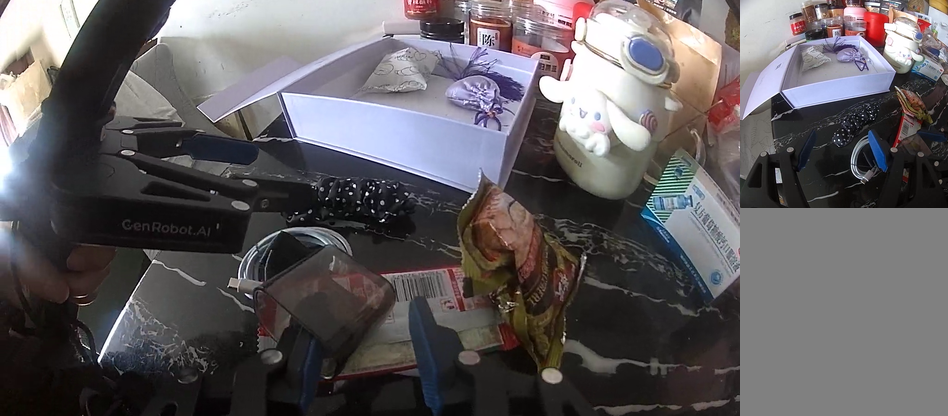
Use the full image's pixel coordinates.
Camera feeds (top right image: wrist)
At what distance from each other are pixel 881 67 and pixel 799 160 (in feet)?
0.806

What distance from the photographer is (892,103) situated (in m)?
0.203

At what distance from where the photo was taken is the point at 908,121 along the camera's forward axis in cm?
16.4

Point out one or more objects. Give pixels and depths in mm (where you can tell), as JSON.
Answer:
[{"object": "Cinnamoroll jar", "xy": [903, 46], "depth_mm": 176}, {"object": "tassel", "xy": [848, 55], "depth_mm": 255}, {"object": "coiled white cable", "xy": [860, 161]}, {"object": "printed sachet", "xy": [813, 57], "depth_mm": 244}, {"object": "medicine box", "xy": [928, 70]}, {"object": "smoky translucent plastic case", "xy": [912, 144], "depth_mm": 108}]

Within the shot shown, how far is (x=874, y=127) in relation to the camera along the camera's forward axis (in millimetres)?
176

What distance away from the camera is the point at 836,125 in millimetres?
180

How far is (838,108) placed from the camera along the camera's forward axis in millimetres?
199

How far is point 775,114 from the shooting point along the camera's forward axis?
7.58 inches

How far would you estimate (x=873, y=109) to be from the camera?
0.165 metres

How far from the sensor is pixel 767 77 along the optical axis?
0.208 m

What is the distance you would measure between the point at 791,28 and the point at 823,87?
40.0cm

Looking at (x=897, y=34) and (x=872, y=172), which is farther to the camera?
(x=897, y=34)

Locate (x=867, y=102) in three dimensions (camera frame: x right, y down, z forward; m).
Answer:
(0.050, -0.004, 0.206)

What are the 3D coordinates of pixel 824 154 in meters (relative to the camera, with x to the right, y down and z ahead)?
(-0.032, 0.087, 0.150)

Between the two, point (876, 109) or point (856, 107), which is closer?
point (876, 109)

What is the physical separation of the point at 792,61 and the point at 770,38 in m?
0.331

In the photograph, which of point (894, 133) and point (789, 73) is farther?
point (789, 73)

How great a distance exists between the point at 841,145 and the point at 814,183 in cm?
8.5
